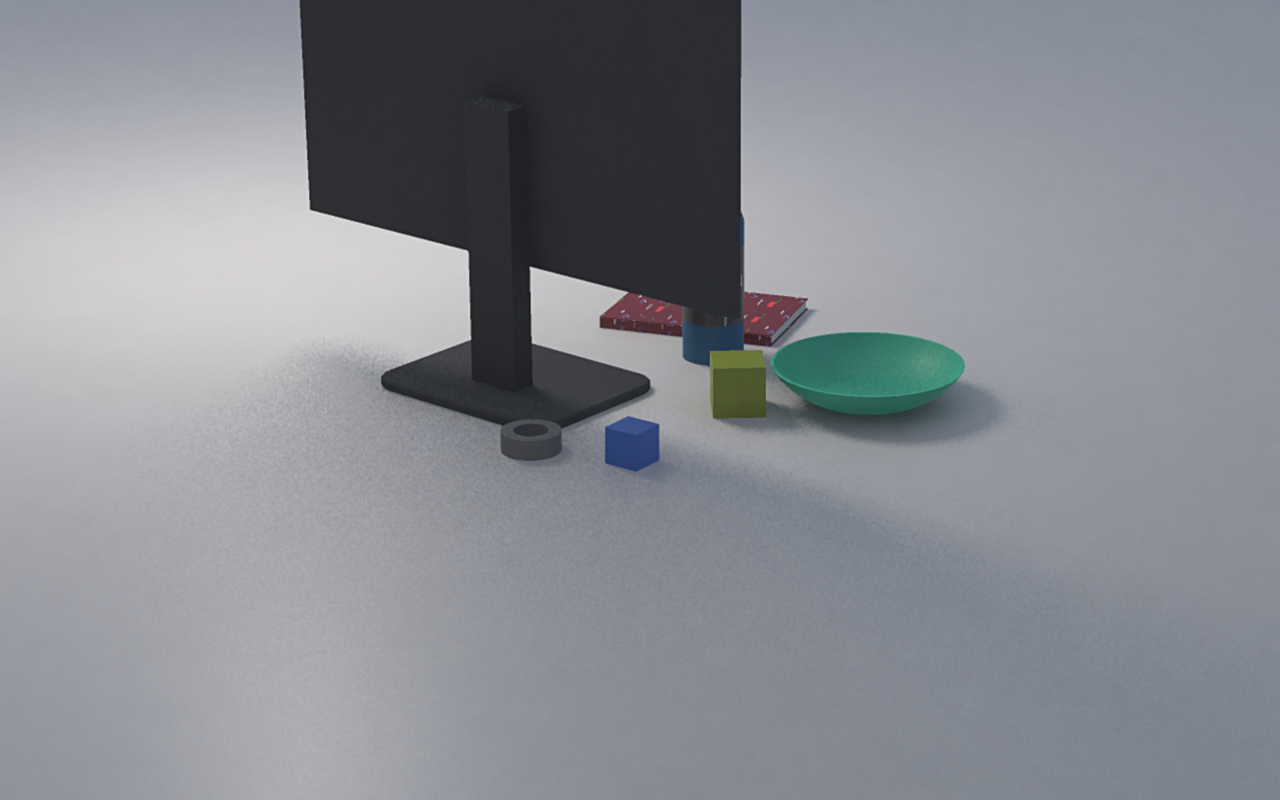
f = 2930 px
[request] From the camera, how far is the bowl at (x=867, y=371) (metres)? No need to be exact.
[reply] Close to 2.8 m.
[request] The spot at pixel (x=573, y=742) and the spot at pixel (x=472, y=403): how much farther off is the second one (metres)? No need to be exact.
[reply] By about 0.6 m.
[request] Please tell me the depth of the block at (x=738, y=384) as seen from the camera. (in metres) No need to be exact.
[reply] Looks like 2.7 m.
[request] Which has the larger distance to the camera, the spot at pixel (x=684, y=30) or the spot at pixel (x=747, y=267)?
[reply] The spot at pixel (x=747, y=267), it's more distant.
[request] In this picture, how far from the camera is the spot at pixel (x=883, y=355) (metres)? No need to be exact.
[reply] That's 2.8 m.
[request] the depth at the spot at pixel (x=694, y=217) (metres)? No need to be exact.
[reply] It's 2.6 m away.
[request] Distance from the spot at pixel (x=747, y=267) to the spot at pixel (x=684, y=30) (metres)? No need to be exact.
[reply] Roughly 0.6 m in a straight line.
